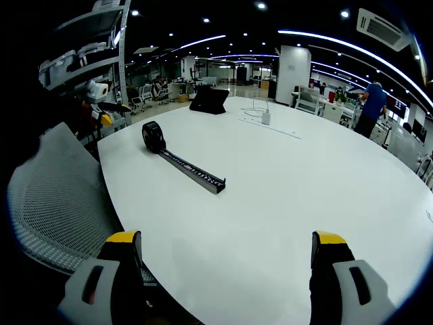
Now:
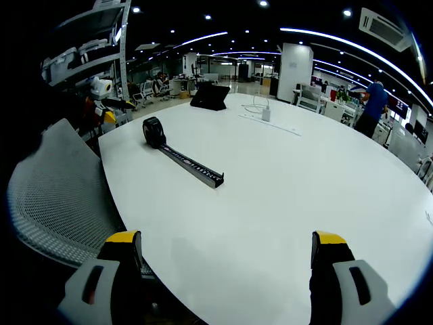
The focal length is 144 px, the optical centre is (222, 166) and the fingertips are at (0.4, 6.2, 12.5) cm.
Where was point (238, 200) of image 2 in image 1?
[240, 204]
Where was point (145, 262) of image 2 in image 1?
[145, 267]
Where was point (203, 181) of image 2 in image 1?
[204, 187]
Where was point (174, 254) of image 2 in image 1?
[174, 257]
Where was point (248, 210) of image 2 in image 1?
[250, 215]
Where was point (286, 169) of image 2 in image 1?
[287, 173]
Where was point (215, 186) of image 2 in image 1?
[216, 192]
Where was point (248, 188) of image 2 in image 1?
[250, 192]
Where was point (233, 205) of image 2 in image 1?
[234, 210]
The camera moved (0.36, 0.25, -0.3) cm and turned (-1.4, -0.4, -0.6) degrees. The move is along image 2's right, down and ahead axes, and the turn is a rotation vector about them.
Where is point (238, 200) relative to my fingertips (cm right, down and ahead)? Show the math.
Same point in image 1: (240, 204)
Lens distortion: small
Corrected for the turn = (240, 204) rotated by (1.4, 0.4, 0.6) degrees = (241, 200)
Shift in x = 241 − 238 = 3 px, too small to triangulate
Depth by eye ≈ 25.5 cm
Right of the camera ≈ 3.0 cm
Down from the camera ≈ 6.1 cm
Offset = (right, down, depth) − fingertips = (3.0, 6.1, 25.5) − (0.4, 6.2, 12.5) = (2.6, -0.1, 13.0) cm
Between the fingers? no
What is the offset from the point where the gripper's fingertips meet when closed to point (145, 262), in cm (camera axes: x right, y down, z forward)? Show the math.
Same point in image 1: (145, 267)
Lens distortion: too large to triangulate
Depth by eye ≈ 15.3 cm
Right of the camera ≈ -11.3 cm
Down from the camera ≈ 14.1 cm
Offset = (right, down, depth) − fingertips = (-11.3, 14.1, 15.3) − (0.4, 6.2, 12.5) = (-11.7, 7.9, 2.8) cm
Between the fingers? no
